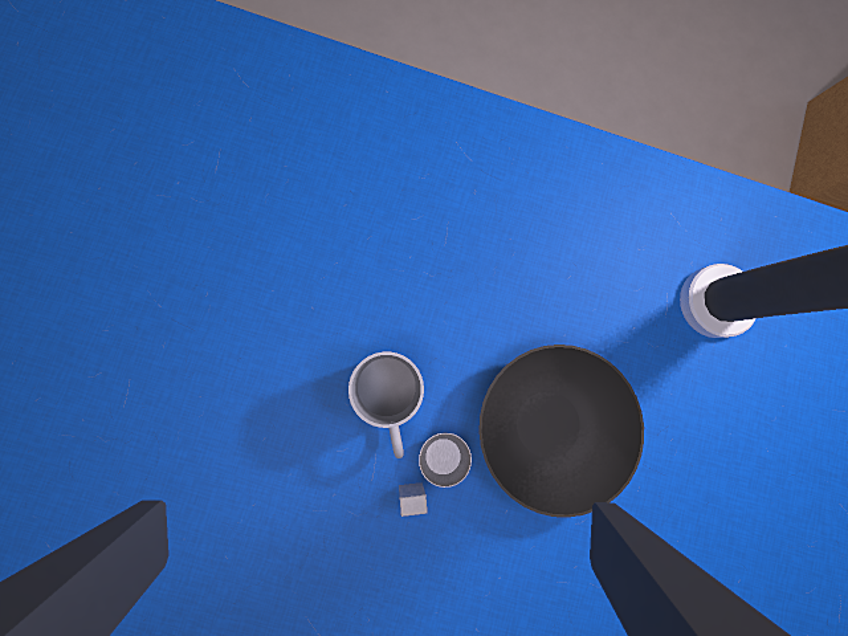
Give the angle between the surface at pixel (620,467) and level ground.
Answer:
Approx. 60 degrees.
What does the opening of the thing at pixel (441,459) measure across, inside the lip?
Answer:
Approx. 5.6 centimeters.
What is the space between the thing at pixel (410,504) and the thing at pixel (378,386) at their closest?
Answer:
Approx. 3.9 centimeters.
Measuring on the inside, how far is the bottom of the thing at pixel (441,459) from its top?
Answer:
Approx. 2.0 centimeters.
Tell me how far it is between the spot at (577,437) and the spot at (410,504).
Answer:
Approx. 21.2 centimeters.
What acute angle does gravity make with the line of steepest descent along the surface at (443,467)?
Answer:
Approx. 88 degrees.
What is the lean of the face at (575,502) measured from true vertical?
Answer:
Approx. 29 degrees.
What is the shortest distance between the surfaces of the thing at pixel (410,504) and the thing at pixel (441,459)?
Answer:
Approx. 0.8 centimeters.
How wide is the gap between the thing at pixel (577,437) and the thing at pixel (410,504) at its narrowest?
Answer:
Approx. 7.0 centimeters.
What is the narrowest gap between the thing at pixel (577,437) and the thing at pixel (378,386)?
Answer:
Approx. 6.7 centimeters.
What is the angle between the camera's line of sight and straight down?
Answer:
Approx. 8 degrees.
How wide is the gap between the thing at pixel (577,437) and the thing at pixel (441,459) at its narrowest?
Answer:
Approx. 2.0 centimeters.
